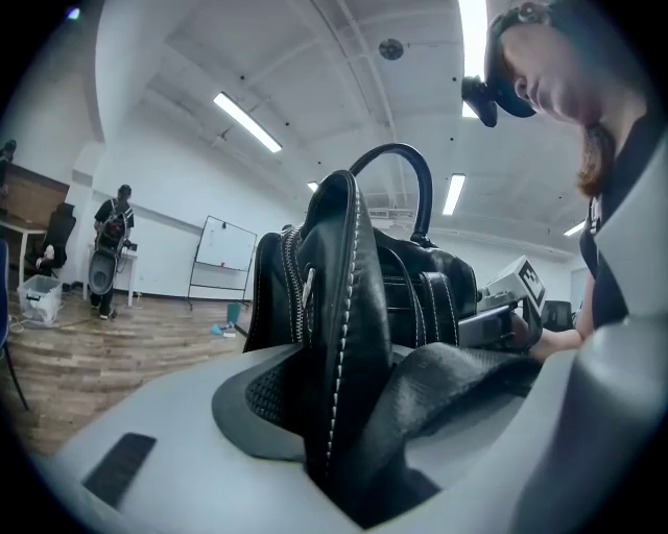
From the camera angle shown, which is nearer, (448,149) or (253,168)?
(448,149)

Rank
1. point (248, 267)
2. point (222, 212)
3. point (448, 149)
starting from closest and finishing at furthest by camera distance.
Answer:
point (448, 149)
point (222, 212)
point (248, 267)

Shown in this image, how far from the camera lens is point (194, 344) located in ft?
4.207

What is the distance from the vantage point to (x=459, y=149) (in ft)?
6.359

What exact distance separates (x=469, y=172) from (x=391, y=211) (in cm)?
199.9

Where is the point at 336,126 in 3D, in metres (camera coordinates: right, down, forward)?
(0.032, -2.292, 2.087)

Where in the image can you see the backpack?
(349, 302)

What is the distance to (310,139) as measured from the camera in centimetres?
239.3

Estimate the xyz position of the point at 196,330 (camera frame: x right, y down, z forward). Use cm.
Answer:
(-179.1, 83.1, 158.4)

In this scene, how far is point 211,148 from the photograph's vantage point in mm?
2176

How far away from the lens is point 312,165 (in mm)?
3071

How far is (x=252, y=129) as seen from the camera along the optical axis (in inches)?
64.66

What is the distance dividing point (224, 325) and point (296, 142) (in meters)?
3.399

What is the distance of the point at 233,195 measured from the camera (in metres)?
2.840

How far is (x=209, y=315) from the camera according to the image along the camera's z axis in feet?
7.055

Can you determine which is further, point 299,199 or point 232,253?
point 299,199

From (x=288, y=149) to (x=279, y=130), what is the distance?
46.1cm

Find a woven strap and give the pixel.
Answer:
(450, 385)

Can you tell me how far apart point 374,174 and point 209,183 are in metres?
3.375
